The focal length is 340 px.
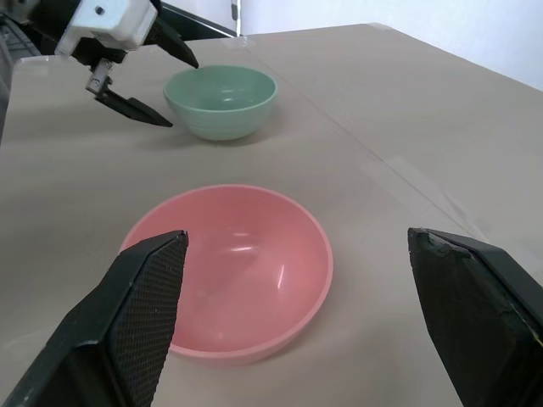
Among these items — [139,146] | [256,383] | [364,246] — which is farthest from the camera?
[139,146]

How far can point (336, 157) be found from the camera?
0.393 metres

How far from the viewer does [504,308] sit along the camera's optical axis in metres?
0.061

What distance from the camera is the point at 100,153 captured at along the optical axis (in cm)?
37.2

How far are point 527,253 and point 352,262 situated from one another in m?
0.163

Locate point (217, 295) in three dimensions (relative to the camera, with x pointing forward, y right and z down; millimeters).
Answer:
(251, -37, 70)

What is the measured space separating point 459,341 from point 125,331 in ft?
0.230

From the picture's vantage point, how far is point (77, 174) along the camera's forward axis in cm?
34.6

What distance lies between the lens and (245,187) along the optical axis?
0.820 feet

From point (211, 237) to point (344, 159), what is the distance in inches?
7.88

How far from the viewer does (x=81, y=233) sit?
29.0cm

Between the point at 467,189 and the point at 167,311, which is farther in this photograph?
the point at 467,189

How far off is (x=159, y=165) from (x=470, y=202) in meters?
0.331

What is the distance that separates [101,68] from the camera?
0.997ft

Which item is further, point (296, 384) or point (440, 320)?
point (296, 384)

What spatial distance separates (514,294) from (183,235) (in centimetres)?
8.1

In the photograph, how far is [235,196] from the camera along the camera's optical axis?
253mm

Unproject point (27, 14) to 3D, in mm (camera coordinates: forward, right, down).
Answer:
(243, -176, -138)

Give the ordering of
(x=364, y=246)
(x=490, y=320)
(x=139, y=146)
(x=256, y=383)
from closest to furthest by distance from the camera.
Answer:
(x=490, y=320)
(x=256, y=383)
(x=364, y=246)
(x=139, y=146)

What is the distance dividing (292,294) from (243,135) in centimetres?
20.3

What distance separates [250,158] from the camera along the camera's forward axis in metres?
0.384

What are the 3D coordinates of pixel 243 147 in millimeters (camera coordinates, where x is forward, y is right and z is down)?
(399, -27, -67)

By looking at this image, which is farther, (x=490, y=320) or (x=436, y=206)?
(x=436, y=206)
